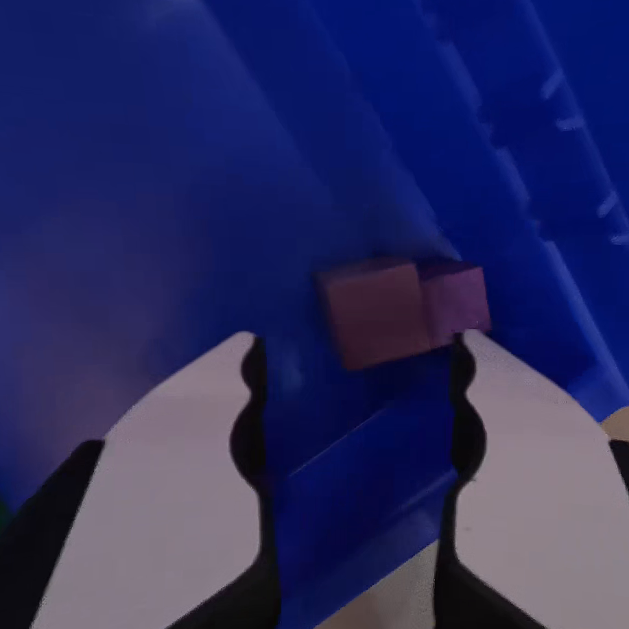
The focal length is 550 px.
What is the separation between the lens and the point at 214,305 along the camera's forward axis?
170 millimetres

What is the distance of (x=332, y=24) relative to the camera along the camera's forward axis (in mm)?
155

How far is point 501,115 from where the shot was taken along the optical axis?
4.45 inches

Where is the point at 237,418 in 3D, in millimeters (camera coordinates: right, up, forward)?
(-13, -19, 96)

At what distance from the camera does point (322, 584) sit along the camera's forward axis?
0.14 metres

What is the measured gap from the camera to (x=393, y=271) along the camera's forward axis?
14.7cm

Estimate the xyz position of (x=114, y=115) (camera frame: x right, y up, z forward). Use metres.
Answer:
(-0.051, 0.051, 0.159)

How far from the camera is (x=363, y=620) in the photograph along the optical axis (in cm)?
19.8

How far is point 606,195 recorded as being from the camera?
9.9cm

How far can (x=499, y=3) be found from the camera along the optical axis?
96 millimetres

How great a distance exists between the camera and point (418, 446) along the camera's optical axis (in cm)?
15.7
